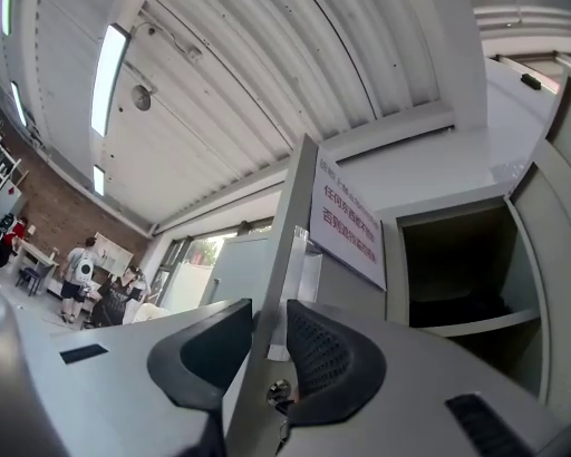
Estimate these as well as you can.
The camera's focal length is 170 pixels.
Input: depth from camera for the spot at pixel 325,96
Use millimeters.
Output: 982 millimeters
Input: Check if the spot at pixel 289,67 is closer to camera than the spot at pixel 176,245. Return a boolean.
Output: true
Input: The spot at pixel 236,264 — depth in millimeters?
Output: 557 millimeters
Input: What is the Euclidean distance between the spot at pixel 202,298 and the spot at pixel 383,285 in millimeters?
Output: 578 millimeters
